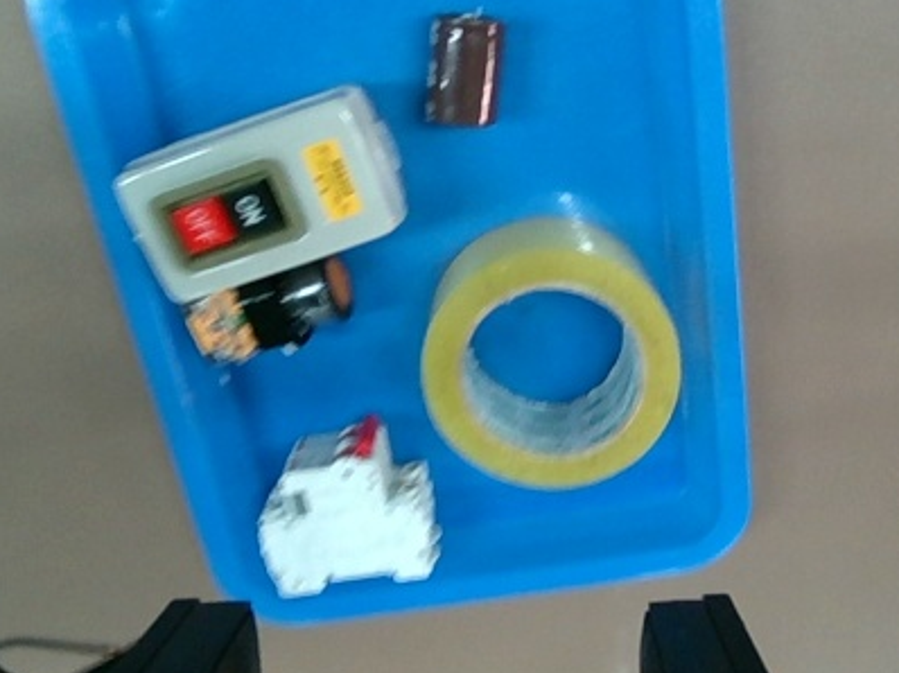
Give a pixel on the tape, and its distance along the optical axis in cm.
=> <550, 351>, 42 cm
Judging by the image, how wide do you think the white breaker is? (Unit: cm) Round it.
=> 8 cm
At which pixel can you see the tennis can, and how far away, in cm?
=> No tennis can visible
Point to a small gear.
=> Not found
